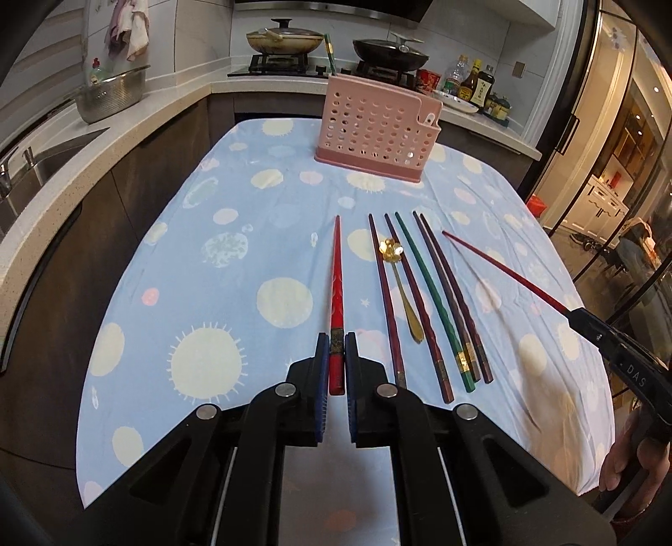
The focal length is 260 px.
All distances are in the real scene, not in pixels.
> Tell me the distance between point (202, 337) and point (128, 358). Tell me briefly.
Roughly 7.5 cm.
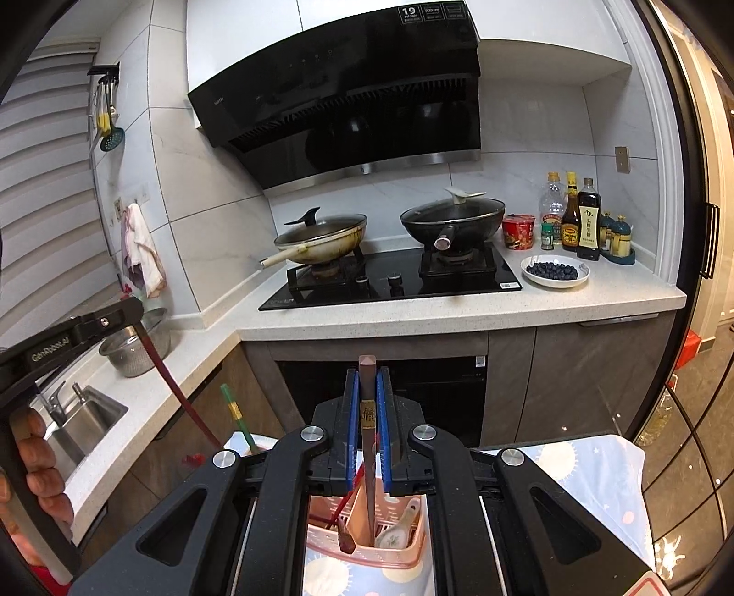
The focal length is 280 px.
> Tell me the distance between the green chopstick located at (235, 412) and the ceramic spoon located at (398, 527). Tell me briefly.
Roughly 20.7 cm.
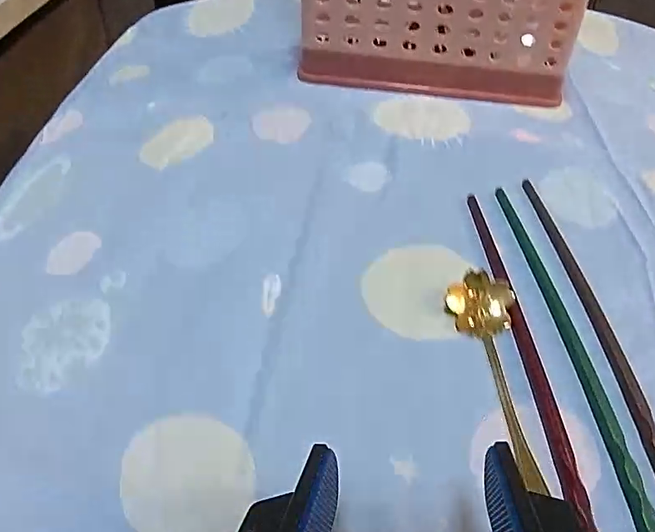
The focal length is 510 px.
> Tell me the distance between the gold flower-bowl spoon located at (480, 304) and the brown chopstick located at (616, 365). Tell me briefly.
Roughly 6.2 cm.
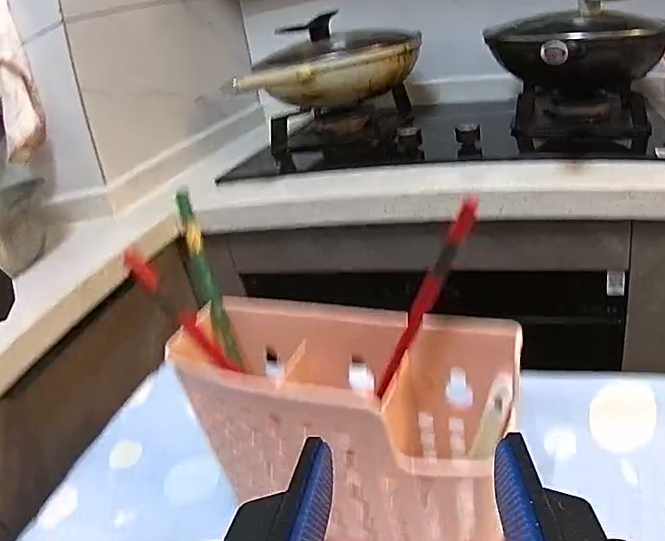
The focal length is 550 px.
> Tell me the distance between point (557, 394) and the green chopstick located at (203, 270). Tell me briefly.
Roughly 26.4 cm.
